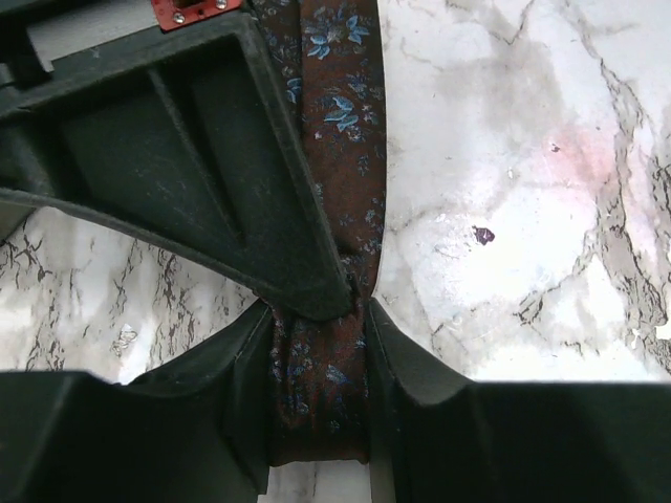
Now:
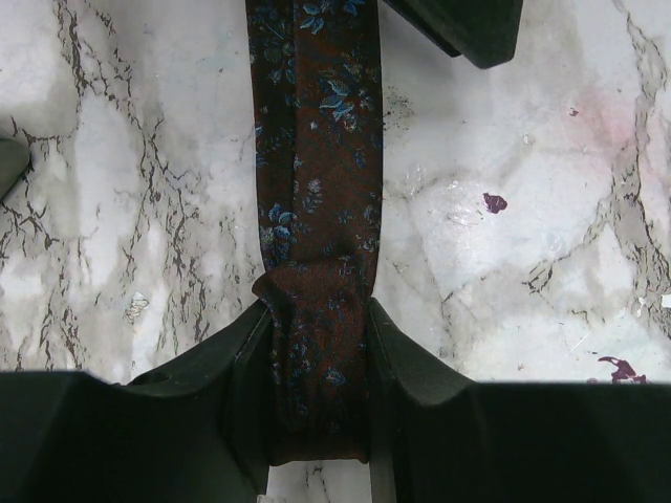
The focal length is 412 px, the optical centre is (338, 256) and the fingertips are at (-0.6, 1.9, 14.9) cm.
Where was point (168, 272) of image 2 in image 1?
[158, 304]
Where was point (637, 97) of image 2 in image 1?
[616, 134]
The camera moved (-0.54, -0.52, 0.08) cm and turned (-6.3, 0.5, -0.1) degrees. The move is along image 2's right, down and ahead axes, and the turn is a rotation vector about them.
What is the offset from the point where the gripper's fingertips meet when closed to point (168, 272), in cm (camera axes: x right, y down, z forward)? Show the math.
Match in image 1: (158, 304)
Lens distortion: small
With the camera's turn undone = (158, 304) rotated by (6.3, -0.5, 0.1) degrees = (155, 258)
Disparity in y = 258 - 272 = -14 px
Pixels from centre = 258 - 256 = 2 px
Depth = (focal length × move down - pixels from centre × move ahead) / disparity = (412 × (-0.52) - 2 × 0.08) / (-14) = (-214.24 - 0.16) / (-14) = -214.4 / (-14) = 15.3 cm
Right of the camera = (x - centre x) × depth / focal length = (168 - 338) × 15.3 / 412 = -6.3 cm
Down from the camera = (y - centre y) × depth / focal length = (272 - 256) × 15.3 / 412 = 0.6 cm
Offset = (right, down, depth) - fingertips = (-6.3, 0.6, 15.3) - (-0.6, 1.9, 14.9) = (-5.7, -1.3, 0.4) cm
If I closed now, would that point be between the fingertips? no
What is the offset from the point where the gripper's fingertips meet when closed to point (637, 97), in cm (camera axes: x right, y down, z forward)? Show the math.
Match in image 1: (616, 134)
Lens distortion: small
With the camera's turn undone = (616, 134) rotated by (6.3, -0.5, 0.1) degrees = (622, 84)
Disparity in x = 622 - 637 = -15 px
Pixels from centre = 622 - 338 = 284 px
Depth = (focal length × move right - pixels from centre × move ahead) / disparity = (412 × (-0.54) - 284 × 0.08) / (-15) = (-222.48 - 22.72) / (-15) = -245.2 / (-15) = 16.3 cm
Right of the camera ≈ 12.0 cm
Down from the camera ≈ -6.4 cm
Offset = (right, down, depth) - fingertips = (12.0, -6.4, 16.3) - (-0.6, 1.9, 14.9) = (12.6, -8.3, 1.4) cm
If I closed now, would that point be between the fingertips? no
